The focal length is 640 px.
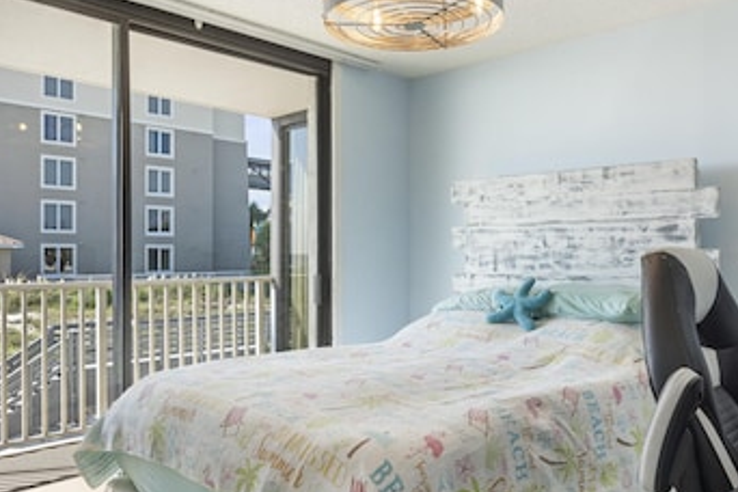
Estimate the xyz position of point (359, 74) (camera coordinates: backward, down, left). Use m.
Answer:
(-4.32, -1.14, 0.04)

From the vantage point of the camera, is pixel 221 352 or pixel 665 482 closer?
pixel 665 482

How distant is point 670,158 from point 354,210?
197 cm

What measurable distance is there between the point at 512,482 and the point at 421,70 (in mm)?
3270

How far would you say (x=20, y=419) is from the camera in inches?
161

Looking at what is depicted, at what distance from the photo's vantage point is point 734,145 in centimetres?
298

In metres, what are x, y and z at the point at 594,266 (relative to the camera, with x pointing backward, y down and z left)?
(-3.34, 0.11, -1.24)

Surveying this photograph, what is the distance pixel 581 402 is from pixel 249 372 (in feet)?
3.94

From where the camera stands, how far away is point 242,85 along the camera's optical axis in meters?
4.35

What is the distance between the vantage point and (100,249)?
156 inches

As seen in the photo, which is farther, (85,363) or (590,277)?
(85,363)

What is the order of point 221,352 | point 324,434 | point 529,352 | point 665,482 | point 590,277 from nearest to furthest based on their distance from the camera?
point 665,482
point 324,434
point 529,352
point 590,277
point 221,352

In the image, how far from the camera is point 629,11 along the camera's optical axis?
3.22 meters

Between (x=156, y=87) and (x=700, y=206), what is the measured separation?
326cm

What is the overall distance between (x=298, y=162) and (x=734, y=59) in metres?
2.67

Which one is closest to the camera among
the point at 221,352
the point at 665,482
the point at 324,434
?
the point at 665,482

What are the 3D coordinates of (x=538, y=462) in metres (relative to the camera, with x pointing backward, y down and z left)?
(-1.78, 0.63, -0.50)

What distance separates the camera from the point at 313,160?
4.24 meters

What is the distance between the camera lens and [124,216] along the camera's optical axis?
11.0 ft

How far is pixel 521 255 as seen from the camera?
3.69m

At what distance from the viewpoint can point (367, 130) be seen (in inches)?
171

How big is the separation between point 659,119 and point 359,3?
81.8 inches

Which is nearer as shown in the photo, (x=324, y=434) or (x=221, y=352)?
(x=324, y=434)
